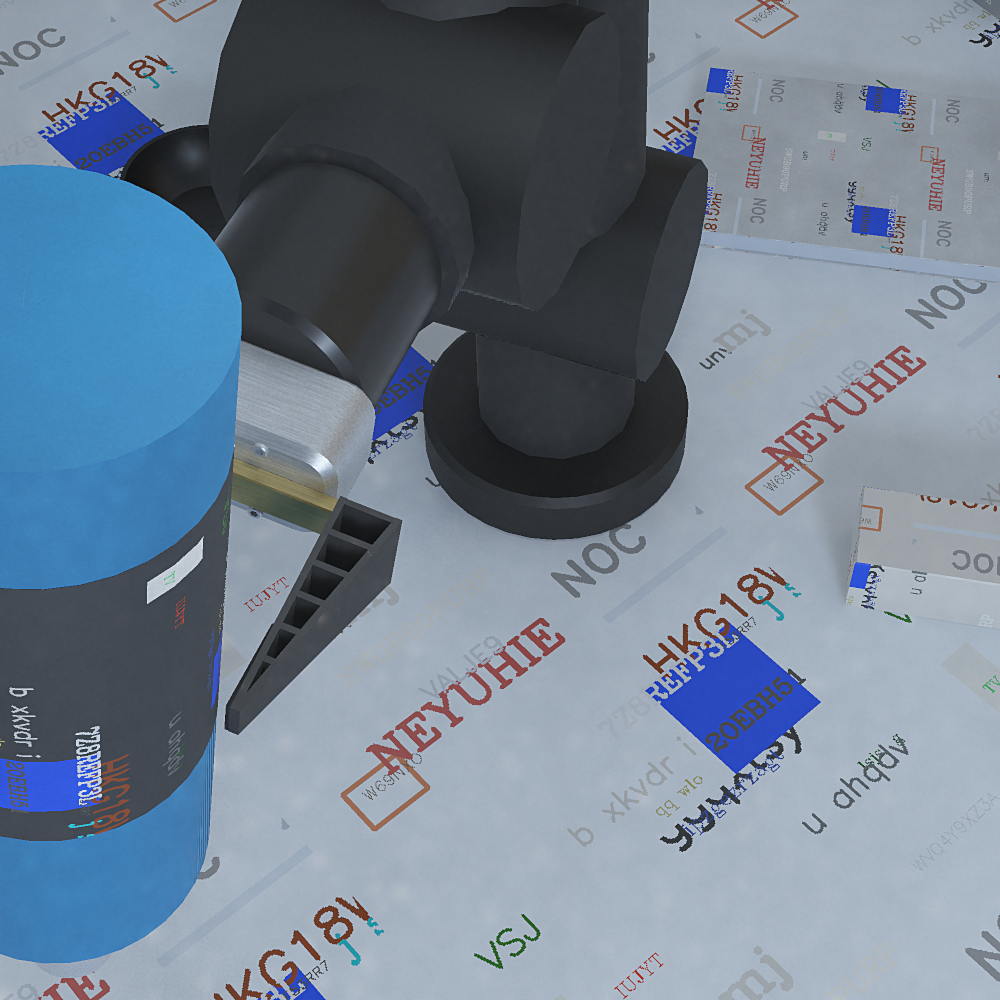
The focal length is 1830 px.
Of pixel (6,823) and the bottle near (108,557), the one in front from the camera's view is the bottle near (108,557).
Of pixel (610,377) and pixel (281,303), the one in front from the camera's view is pixel (281,303).
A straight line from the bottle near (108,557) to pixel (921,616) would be 621 mm long.
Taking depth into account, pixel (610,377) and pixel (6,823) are 504 mm apart.
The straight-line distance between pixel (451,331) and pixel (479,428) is 108 mm.
